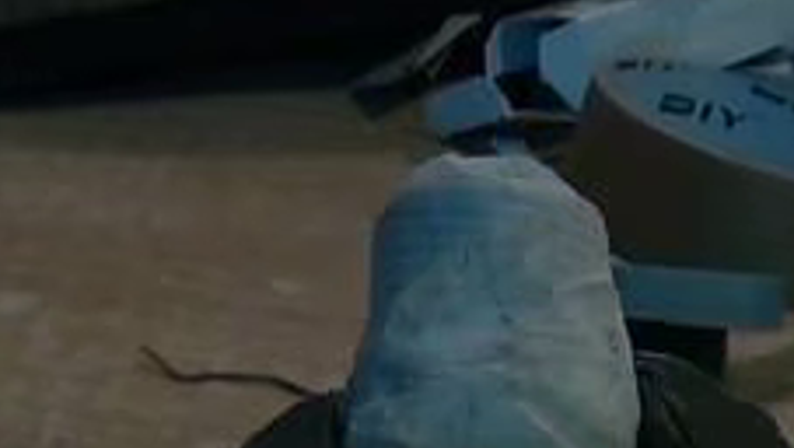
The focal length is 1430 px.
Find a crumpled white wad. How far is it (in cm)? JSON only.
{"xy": [487, 327], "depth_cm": 9.7}
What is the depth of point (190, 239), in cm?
34.1
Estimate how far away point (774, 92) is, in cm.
36.3
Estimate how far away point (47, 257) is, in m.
0.328
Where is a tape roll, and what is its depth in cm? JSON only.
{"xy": [718, 183], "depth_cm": 30.5}
